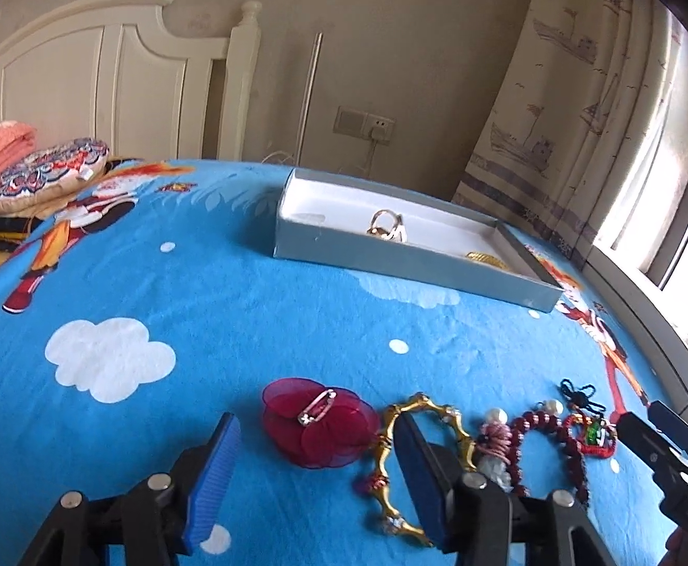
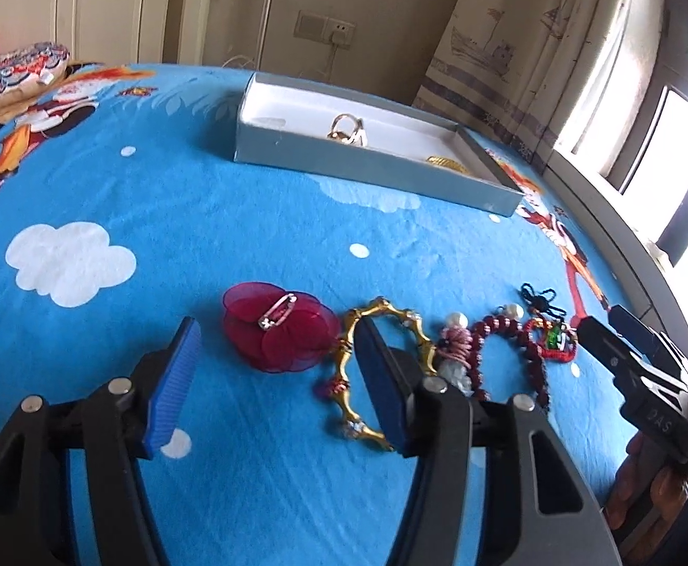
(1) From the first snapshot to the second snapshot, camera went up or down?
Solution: down
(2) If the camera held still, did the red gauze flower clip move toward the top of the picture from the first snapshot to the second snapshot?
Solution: yes
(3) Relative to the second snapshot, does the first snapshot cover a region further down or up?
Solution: up
